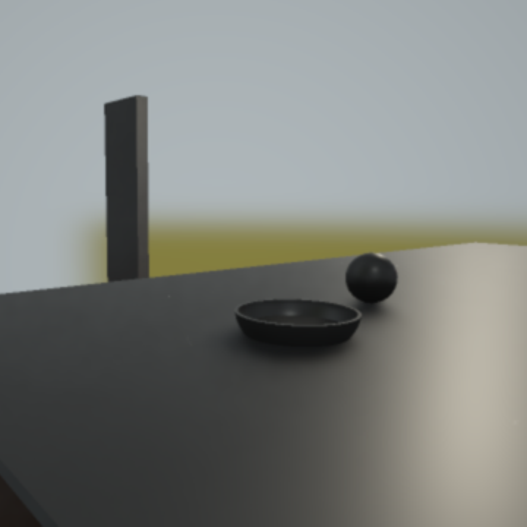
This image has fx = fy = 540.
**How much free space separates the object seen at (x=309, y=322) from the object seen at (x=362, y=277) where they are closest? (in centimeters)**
~6.0 centimetres

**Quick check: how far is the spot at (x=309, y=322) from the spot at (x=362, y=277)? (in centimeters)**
~8.5 centimetres

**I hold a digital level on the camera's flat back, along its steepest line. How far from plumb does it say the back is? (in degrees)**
~7 deg

